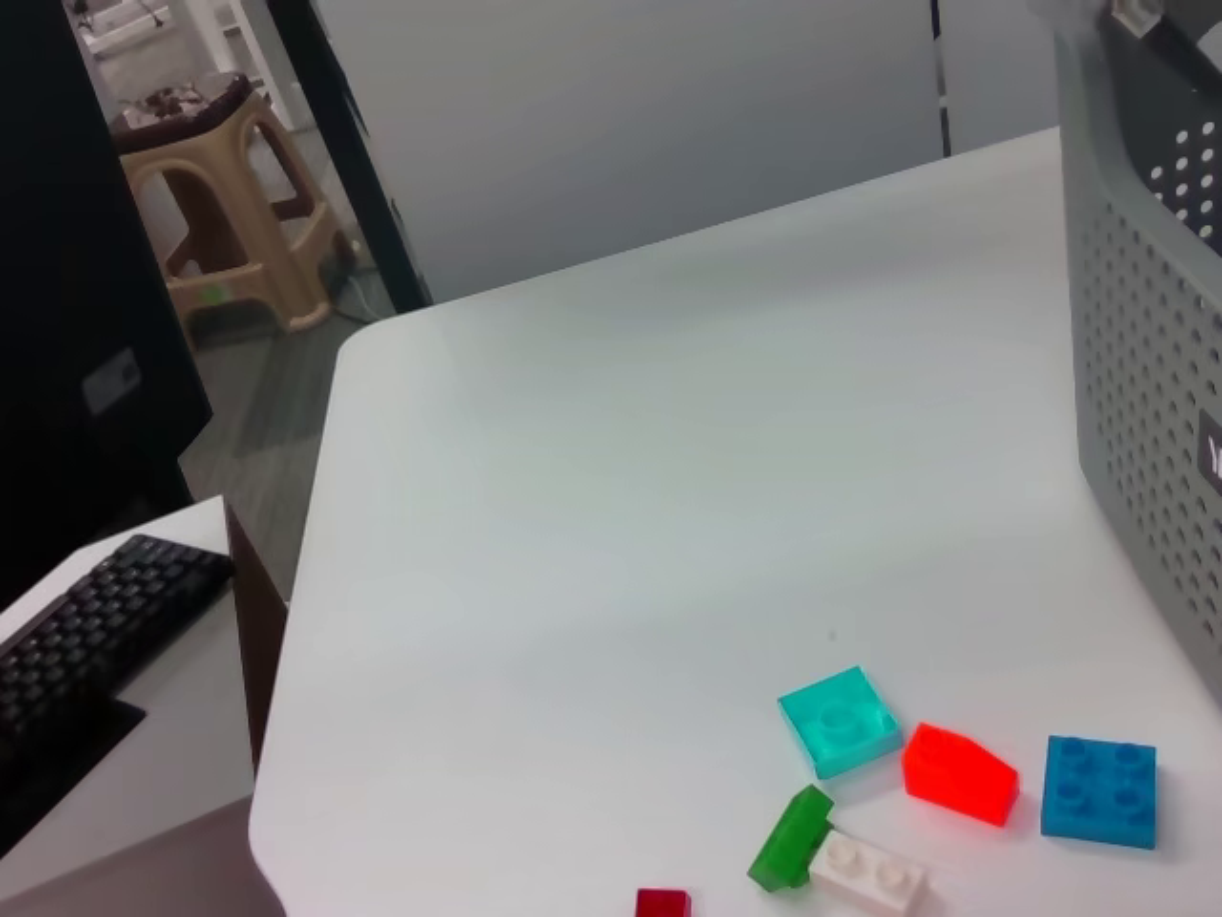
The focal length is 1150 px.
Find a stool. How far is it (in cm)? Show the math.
Position in the image: (220, 144)
Endpoints: (199, 111), (283, 327)
Span in the image = sqrt((283 - 199)^2 + (327 - 111)^2) = 232 px
Physical span ≈ 43.5 cm
Distance from the camera = focal length * physical span / span in the image = 1150 * 43.5 / 232 = 215.6 cm
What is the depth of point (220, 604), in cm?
88.3
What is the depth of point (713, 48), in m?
0.77
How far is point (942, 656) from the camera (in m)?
0.42
